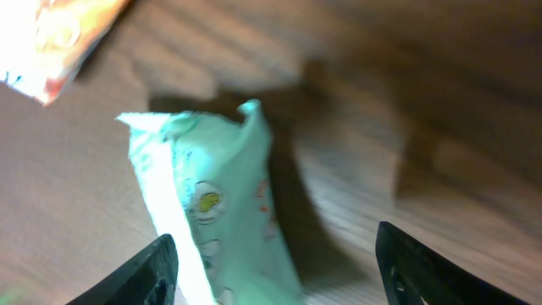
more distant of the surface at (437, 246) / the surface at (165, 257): the surface at (437, 246)
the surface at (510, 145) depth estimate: 93 mm
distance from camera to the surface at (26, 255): 203 mm
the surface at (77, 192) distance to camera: 166 mm
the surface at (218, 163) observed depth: 94 mm
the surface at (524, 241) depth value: 100 mm
